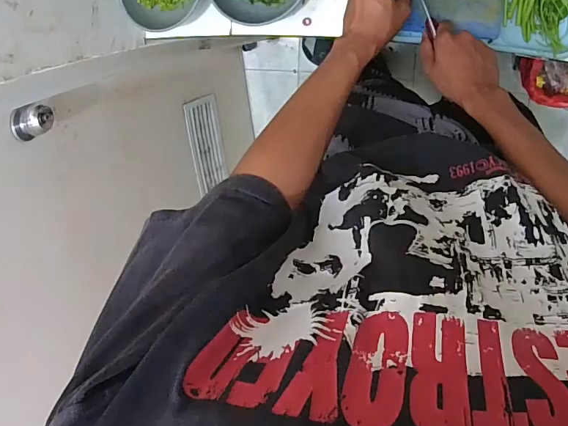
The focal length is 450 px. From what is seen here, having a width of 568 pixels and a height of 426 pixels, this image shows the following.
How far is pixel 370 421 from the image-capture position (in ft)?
0.650

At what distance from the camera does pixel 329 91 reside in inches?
18.66

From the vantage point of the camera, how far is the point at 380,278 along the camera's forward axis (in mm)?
290

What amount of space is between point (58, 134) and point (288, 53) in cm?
91.2

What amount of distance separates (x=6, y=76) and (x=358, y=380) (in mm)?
538

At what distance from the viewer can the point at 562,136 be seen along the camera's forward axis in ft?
4.283

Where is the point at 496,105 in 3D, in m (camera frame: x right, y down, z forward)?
(0.244, -0.126, 0.473)

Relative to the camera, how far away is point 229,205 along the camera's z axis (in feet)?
1.210

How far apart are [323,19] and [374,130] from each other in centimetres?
21.1

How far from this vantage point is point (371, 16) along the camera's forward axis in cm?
50.3

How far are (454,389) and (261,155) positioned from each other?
27.5 cm

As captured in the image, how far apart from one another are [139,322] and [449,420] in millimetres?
190

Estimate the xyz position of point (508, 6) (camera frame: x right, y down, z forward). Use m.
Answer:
(0.308, -0.295, 0.532)

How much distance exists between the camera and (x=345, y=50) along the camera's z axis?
50.3cm

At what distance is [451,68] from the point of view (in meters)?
0.504

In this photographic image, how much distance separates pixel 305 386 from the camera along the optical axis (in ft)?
0.722

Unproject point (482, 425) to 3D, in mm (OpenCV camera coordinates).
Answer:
(92, 105, 186)
